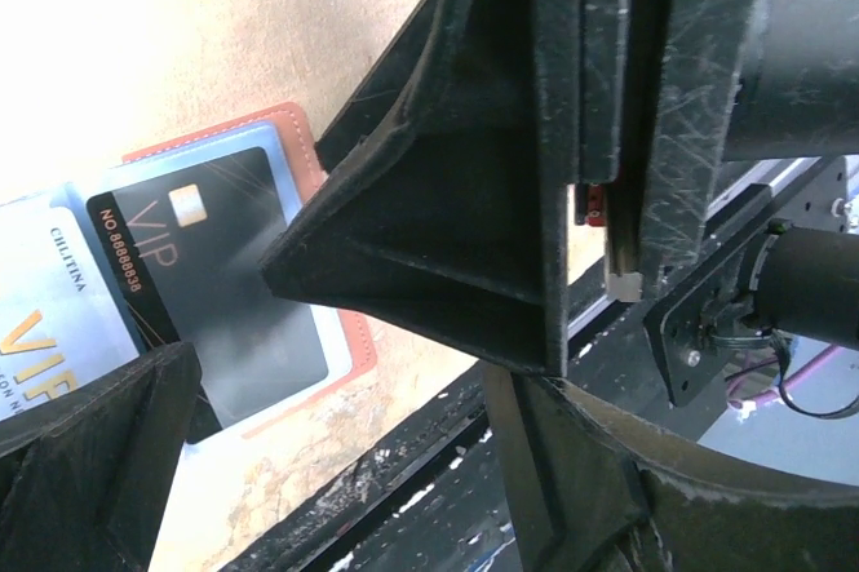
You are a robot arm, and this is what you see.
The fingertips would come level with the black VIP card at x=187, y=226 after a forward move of 4 cm.
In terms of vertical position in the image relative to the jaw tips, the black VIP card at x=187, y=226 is further up.
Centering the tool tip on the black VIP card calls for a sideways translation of 5 cm to the left.
